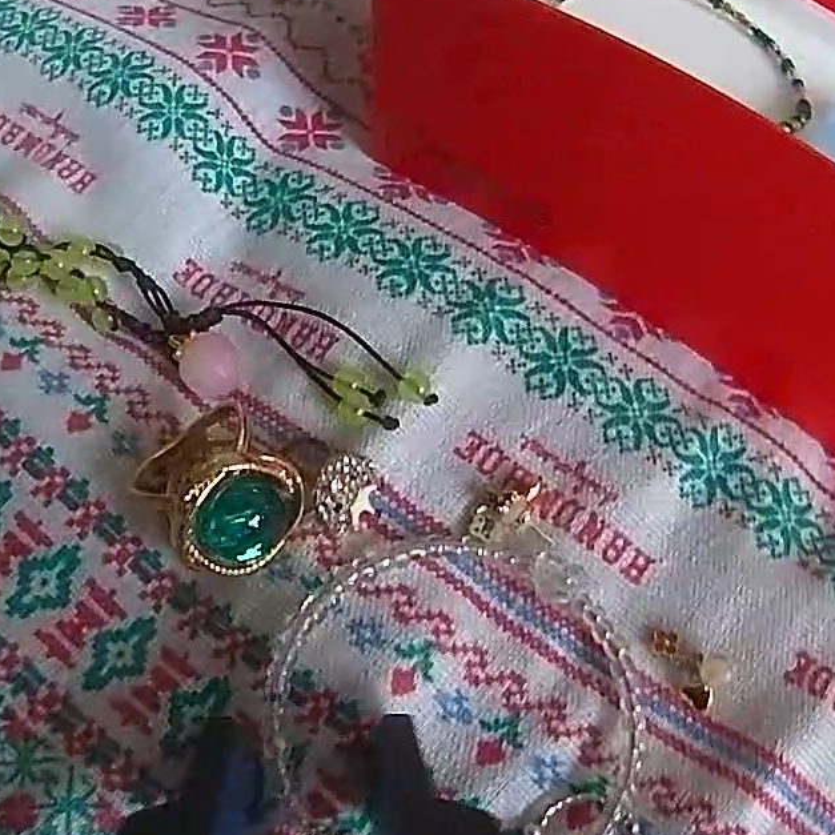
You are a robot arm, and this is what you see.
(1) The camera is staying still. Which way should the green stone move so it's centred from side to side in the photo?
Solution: right
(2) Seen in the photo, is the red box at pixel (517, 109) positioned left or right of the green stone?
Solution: right
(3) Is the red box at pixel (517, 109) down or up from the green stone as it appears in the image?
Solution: up
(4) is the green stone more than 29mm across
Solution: no
